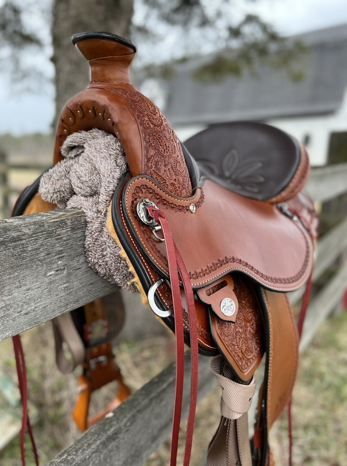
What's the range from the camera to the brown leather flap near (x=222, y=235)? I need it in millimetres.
755
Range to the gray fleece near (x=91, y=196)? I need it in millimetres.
709
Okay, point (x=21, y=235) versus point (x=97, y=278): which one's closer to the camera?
point (x=21, y=235)
